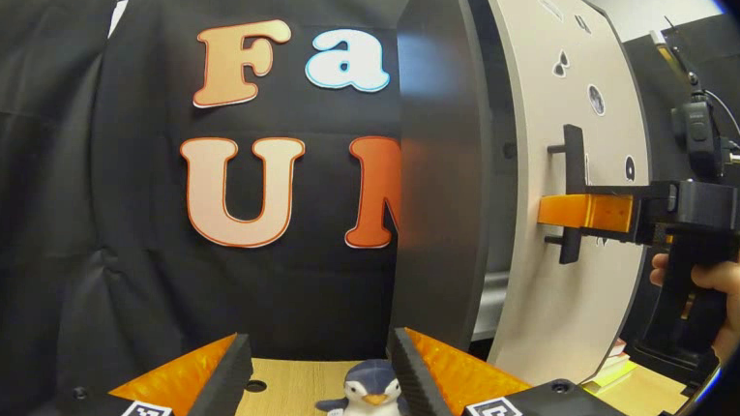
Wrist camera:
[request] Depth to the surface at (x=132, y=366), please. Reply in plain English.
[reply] The surface at (x=132, y=366) lies at roughly 57.7 cm from the camera.
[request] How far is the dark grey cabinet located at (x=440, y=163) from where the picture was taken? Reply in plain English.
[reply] Along the camera's viewing axis, the dark grey cabinet located at (x=440, y=163) is 44.5 cm out.
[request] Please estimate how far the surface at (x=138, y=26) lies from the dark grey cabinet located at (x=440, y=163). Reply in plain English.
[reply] Between the surface at (x=138, y=26) and the dark grey cabinet located at (x=440, y=163), the distance is 97.7 cm.
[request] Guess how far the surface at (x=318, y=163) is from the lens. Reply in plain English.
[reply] Along the camera's viewing axis, the surface at (x=318, y=163) is 71.2 cm out.
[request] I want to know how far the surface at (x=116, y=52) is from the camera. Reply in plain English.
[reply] The surface at (x=116, y=52) sits 56.6 cm from the camera.
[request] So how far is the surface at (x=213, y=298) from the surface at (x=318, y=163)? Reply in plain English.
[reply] Taking depth into account, the surface at (x=213, y=298) and the surface at (x=318, y=163) are 49.2 cm apart.
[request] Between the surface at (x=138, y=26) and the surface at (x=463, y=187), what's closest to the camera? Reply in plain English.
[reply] Of the surface at (x=138, y=26) and the surface at (x=463, y=187), the shallower in depth is the surface at (x=463, y=187).
